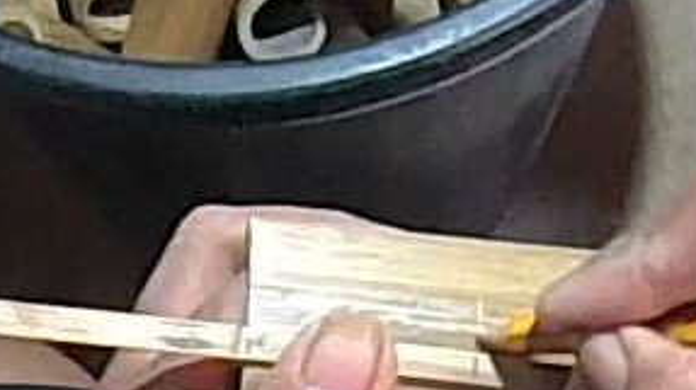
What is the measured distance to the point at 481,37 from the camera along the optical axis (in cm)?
55.1

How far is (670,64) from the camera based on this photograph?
111.8 centimetres

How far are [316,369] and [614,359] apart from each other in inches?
2.25

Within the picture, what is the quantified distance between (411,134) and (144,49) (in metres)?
0.163

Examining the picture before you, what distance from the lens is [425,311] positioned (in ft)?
0.895

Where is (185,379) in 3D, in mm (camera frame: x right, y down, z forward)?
(-33, 37, 273)

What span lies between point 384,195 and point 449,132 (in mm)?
48

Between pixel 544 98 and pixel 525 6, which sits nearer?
pixel 525 6

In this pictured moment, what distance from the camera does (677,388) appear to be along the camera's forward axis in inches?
8.81

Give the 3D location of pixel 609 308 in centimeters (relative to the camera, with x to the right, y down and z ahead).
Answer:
(4.6, 2.0, 23.9)

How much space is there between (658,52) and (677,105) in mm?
48

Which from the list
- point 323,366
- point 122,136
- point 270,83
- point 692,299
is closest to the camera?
point 692,299

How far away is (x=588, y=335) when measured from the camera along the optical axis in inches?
9.58

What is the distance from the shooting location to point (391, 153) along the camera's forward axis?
0.718 meters

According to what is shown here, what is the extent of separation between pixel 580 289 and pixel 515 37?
330mm

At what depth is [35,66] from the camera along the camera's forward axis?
0.560m

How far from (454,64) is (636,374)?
331 mm

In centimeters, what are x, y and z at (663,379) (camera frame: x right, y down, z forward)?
(5.3, 3.1, 22.8)

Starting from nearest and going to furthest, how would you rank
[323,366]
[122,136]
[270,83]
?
[323,366] < [270,83] < [122,136]

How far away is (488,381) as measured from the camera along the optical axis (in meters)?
0.270

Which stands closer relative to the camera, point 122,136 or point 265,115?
point 265,115

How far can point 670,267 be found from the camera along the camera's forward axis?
230 mm

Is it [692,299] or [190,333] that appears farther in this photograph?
[190,333]
